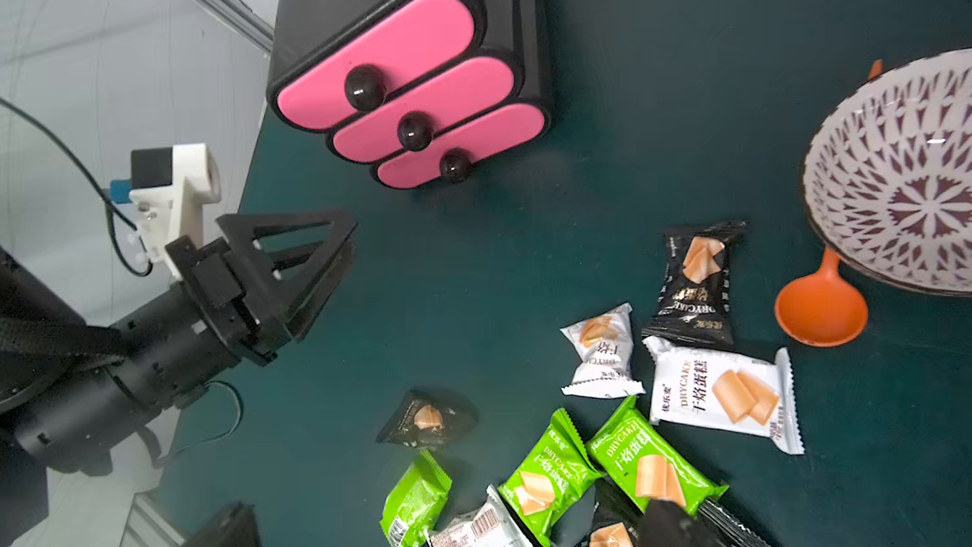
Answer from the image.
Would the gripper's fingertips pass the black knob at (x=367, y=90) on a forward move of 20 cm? No
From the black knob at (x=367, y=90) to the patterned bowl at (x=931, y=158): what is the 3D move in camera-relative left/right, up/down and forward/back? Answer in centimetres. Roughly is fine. Right by 32 cm, then down by 8 cm, then back by 11 cm
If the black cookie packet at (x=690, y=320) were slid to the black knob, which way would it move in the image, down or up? Up
